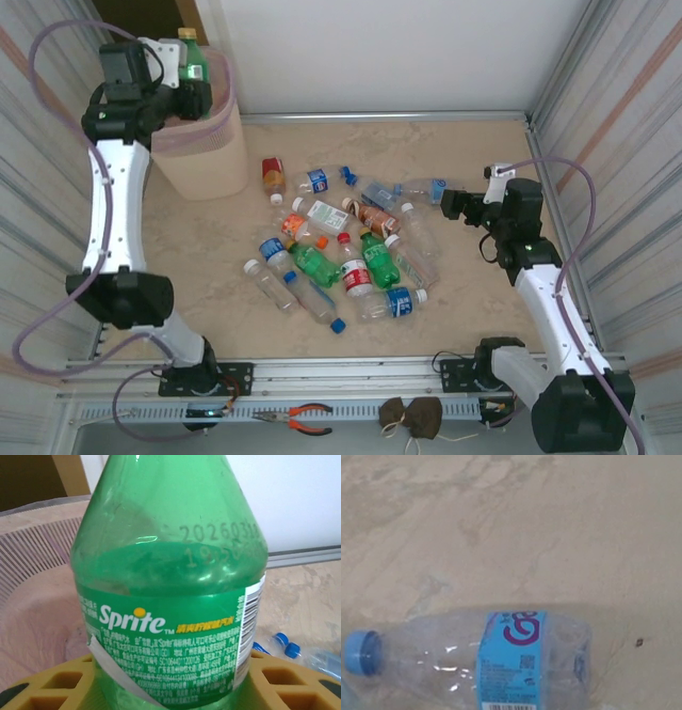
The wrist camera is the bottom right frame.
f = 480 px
What's the distance to the blue label @ (488, 662) from the camera position? Report lengths in cm. Format: JSON
=> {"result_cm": 28.1}
What is the depth value of the spot at (357, 637)? Report lengths in cm. Format: JSON
=> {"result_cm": 31.8}
Roughly how far is the blue label @ (488, 662) from the spot at (477, 550) in the actual scene? Report lengths in cm. Format: JSON
=> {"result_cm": 14.9}
60 centimetres — is the spot at (545, 547) closer than that to the camera? Format: JSON
=> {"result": true}
Along the viewing direction, how far away is the spot at (477, 550)? Report lengths in cm. Format: JSON
=> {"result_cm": 41.0}
